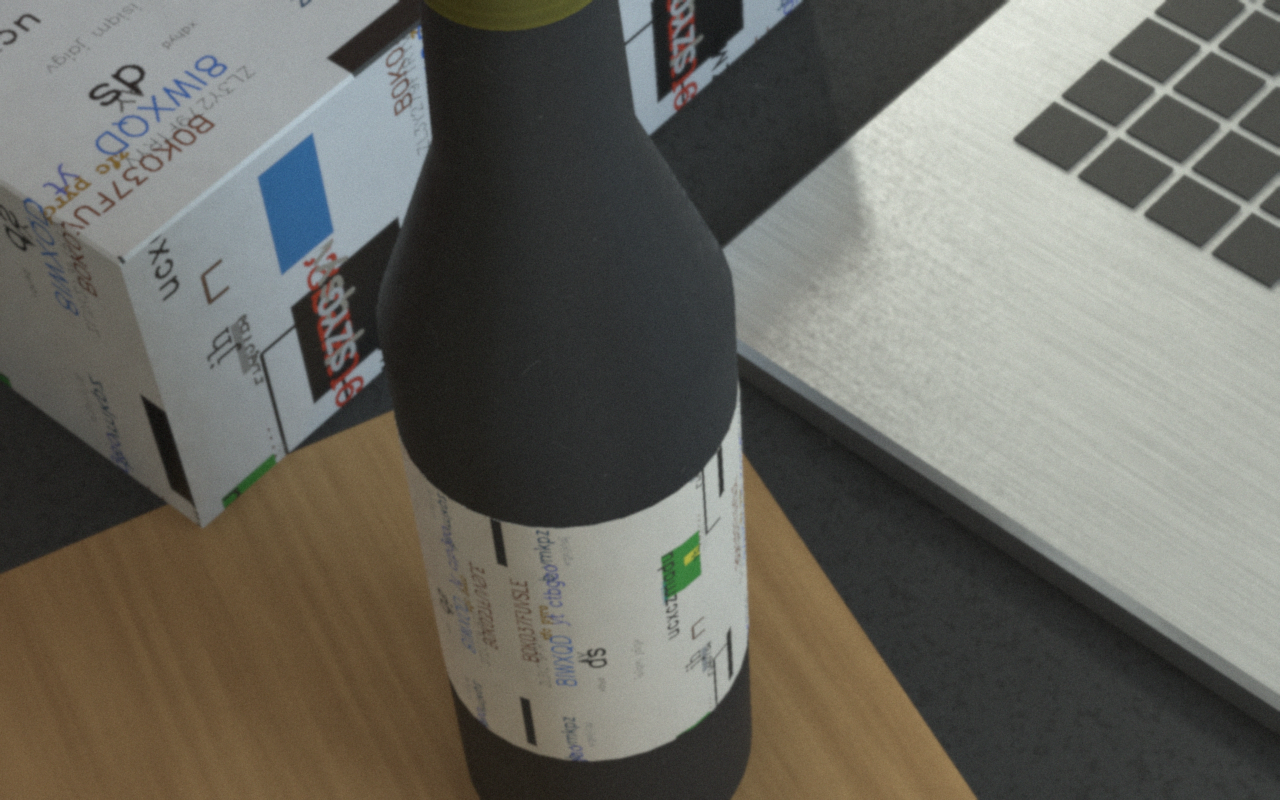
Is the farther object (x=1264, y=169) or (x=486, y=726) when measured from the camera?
(x=1264, y=169)

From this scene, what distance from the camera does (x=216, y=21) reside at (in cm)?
55.6

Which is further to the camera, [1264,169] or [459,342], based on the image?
[1264,169]

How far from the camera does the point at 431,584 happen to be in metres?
0.483

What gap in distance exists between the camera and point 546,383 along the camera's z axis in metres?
0.414

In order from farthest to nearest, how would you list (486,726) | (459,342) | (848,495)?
(848,495)
(486,726)
(459,342)

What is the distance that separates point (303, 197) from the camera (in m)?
0.551

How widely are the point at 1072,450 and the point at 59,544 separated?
8.85 inches

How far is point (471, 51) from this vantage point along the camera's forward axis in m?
0.375

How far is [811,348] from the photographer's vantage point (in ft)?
1.944

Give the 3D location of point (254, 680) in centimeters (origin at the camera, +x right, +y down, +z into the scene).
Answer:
(-8.2, 6.0, 55.9)

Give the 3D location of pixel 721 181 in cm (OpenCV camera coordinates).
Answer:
(2.0, -5.3, 64.3)

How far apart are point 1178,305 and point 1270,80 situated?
0.077 meters

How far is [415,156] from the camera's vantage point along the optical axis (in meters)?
0.576

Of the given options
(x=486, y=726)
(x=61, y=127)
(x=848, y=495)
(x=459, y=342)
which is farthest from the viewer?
(x=848, y=495)

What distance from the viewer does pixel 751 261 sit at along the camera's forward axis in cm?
61.0

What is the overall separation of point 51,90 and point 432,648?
14.2 centimetres

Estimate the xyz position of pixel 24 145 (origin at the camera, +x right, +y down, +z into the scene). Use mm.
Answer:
(-126, -52, 536)

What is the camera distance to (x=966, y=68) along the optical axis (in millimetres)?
645

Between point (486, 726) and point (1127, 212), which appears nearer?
point (486, 726)

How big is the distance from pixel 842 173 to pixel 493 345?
23.0 centimetres

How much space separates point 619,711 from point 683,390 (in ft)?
0.277
